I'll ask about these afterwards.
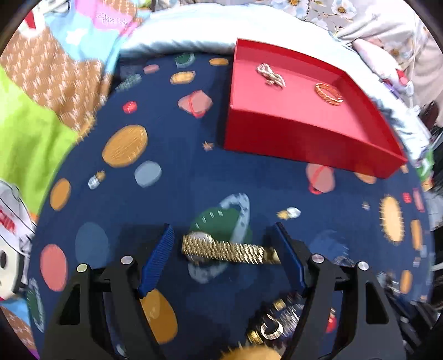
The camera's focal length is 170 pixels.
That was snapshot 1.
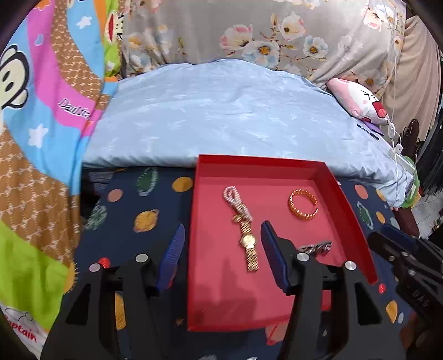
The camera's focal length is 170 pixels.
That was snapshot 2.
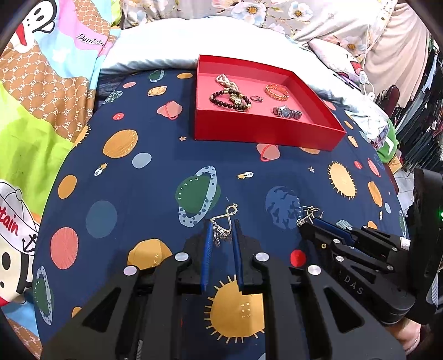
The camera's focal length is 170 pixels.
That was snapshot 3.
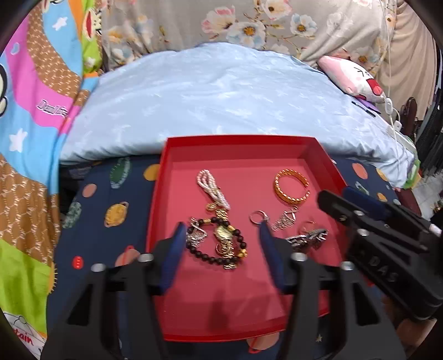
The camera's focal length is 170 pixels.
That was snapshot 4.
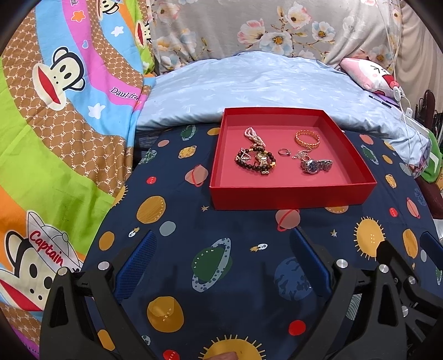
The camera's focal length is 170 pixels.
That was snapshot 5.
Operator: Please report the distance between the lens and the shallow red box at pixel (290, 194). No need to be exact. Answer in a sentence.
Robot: The shallow red box at pixel (290, 194) lies at roughly 8 in from the camera.
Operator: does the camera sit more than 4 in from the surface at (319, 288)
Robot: Nope.
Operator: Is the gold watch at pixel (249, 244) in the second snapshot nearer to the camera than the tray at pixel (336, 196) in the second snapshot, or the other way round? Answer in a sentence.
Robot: Comparing the tray at pixel (336, 196) in the second snapshot with the gold watch at pixel (249, 244) in the second snapshot, the nearer to the camera is the gold watch.
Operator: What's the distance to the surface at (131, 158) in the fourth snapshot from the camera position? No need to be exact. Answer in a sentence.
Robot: The depth of the surface at (131, 158) in the fourth snapshot is 11 in.
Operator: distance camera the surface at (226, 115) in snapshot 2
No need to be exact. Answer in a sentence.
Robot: Relative to the camera, the surface at (226, 115) in snapshot 2 sits at a depth of 16 in.
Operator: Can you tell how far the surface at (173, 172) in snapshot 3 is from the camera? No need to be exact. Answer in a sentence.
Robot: The camera is separated from the surface at (173, 172) in snapshot 3 by 7 in.
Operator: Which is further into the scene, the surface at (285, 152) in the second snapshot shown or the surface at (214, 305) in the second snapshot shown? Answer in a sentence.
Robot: For the surface at (285, 152) in the second snapshot shown versus the surface at (214, 305) in the second snapshot shown, the deeper object is the surface at (285, 152) in the second snapshot shown.
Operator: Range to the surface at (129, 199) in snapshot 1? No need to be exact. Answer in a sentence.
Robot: The distance from the camera to the surface at (129, 199) in snapshot 1 is 5 in.
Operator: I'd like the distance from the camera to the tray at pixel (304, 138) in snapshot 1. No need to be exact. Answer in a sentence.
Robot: The tray at pixel (304, 138) in snapshot 1 sits 5 in from the camera.
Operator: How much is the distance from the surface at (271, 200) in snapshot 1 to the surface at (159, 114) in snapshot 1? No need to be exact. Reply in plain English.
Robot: Straight-line distance, the surface at (271, 200) in snapshot 1 to the surface at (159, 114) in snapshot 1: 6 in.
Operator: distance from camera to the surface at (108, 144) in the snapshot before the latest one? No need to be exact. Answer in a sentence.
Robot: Along the camera's viewing axis, the surface at (108, 144) in the snapshot before the latest one is 9 in out.
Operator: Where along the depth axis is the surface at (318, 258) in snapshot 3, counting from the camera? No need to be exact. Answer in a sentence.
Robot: Seen from the camera, the surface at (318, 258) in snapshot 3 lies at a depth of 6 in.
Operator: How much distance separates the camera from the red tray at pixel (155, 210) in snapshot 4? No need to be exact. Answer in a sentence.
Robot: From where the picture was taken, the red tray at pixel (155, 210) in snapshot 4 is about 6 in away.
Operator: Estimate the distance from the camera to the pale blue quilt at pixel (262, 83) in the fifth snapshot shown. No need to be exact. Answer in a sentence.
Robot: The pale blue quilt at pixel (262, 83) in the fifth snapshot shown has a depth from the camera of 21 in.
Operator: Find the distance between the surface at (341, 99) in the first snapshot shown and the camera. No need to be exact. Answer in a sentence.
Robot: The image puts the surface at (341, 99) in the first snapshot shown at a depth of 10 in.
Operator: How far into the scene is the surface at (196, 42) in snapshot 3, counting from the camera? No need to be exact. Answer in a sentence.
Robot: The surface at (196, 42) in snapshot 3 lies at roughly 16 in from the camera.
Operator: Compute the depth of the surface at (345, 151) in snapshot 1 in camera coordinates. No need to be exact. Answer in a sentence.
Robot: The distance from the camera to the surface at (345, 151) in snapshot 1 comes out to 5 in.
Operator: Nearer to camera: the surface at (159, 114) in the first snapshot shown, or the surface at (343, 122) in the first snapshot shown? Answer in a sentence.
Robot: Of the surface at (343, 122) in the first snapshot shown and the surface at (159, 114) in the first snapshot shown, the one nearer the lens is the surface at (159, 114) in the first snapshot shown.
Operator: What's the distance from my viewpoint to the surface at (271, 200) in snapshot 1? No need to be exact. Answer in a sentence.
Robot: The camera depth at the surface at (271, 200) in snapshot 1 is 5 in.
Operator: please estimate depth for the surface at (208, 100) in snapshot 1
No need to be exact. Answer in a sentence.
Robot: The surface at (208, 100) in snapshot 1 has a depth from the camera of 8 in.
